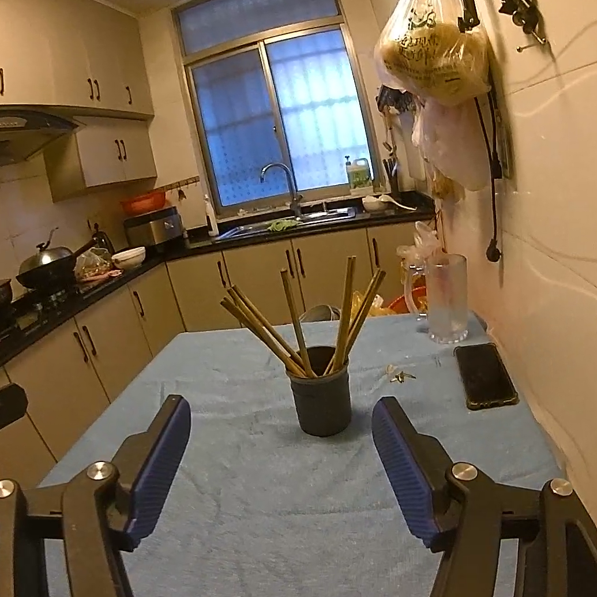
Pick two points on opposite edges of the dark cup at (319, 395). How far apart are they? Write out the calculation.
True size ≈ 12.1 cm
Edge pixels: (316, 347), (322, 436)
Size in pixels = √((322 − 316)² + (436 − 347)²) = 89 px
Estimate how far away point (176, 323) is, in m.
1.94
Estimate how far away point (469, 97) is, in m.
0.56
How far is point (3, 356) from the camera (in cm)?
87.0
